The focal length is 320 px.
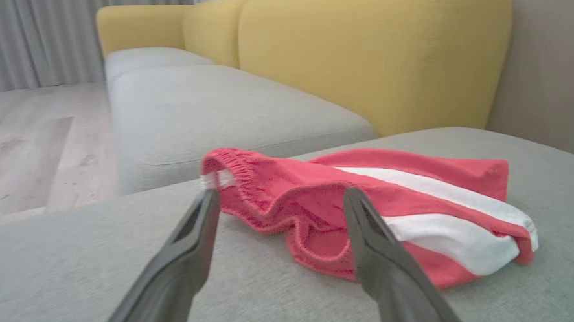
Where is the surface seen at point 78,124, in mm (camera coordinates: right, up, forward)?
(-1207, 213, 1798)

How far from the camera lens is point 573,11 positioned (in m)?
0.669

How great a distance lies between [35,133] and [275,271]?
1992mm

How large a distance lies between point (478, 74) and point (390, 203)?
2.223 ft

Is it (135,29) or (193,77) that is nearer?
(193,77)

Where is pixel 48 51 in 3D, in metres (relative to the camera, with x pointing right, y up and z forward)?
(-2.155, 0.998, 2.795)

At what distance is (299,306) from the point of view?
0.204 meters

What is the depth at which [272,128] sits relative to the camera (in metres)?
0.658

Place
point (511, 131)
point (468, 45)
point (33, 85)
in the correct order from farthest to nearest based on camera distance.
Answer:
point (33, 85) → point (511, 131) → point (468, 45)

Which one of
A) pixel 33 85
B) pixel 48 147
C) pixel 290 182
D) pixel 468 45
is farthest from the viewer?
pixel 33 85

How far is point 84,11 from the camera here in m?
2.840

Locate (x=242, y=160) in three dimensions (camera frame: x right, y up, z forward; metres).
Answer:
(-0.036, 0.000, 0.258)

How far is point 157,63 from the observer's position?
5.055ft

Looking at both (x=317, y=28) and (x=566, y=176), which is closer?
(x=566, y=176)

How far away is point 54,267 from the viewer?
0.780 ft

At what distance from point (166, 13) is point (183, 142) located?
226.1 cm

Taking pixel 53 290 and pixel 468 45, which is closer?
pixel 53 290

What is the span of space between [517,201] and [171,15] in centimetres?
264.9

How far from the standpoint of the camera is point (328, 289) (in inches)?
8.54

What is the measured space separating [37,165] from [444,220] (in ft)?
5.188

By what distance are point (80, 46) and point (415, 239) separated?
11.610 feet

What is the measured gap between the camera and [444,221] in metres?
0.216

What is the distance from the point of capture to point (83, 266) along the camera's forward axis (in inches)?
9.37
